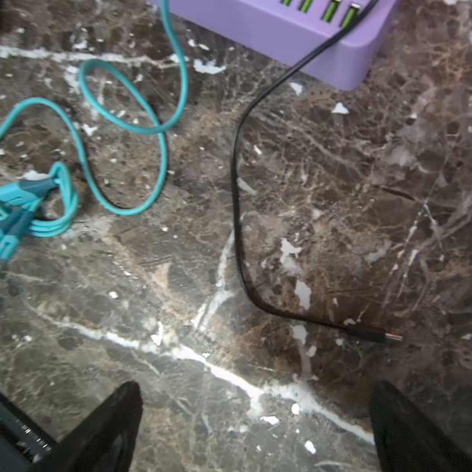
Q: What depth would a depth sensor at the camera report for the purple power strip near 271,26? In inches, please. Reply in plain English.
A: 5.2 inches.
Q: Does the ray from the fingers go within 2 inches of the purple power strip near 271,26? Yes or no?
A: no
